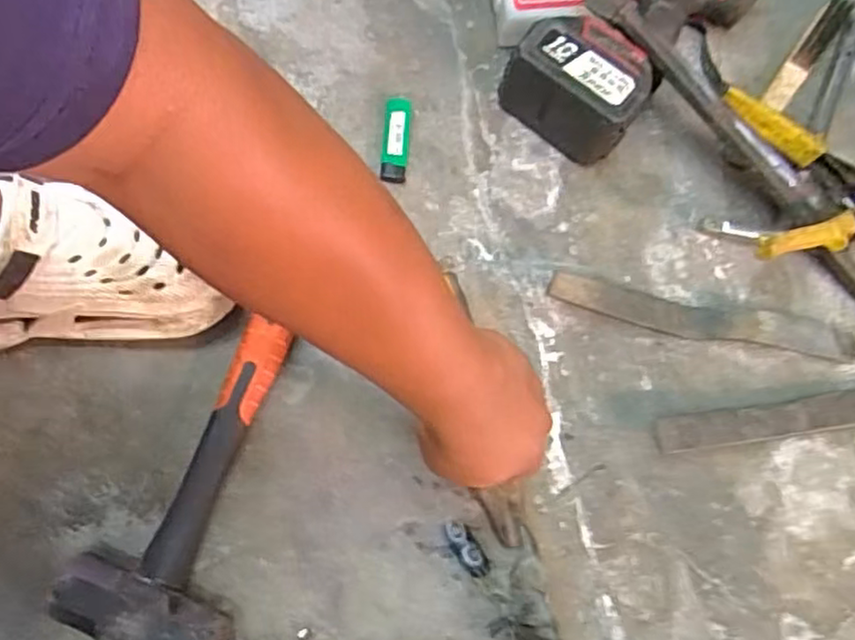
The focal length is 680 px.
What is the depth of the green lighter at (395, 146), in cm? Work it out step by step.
Edges: (400, 97), (392, 184)
Physical span ~ 7.9 cm
Span in pixels = sqrt((400 - 392)**2 + (184 - 97)**2) = 87 px
Depth = focal length * physical span / span in pixels = 680 * 7.9 / 87 = 61.7 cm
